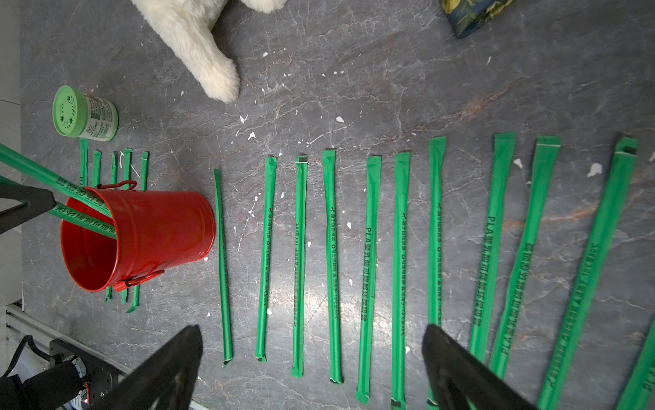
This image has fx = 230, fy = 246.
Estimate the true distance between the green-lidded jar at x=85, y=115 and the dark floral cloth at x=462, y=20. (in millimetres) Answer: approx. 476 millimeters
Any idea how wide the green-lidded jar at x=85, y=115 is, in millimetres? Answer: approx. 60 millimeters
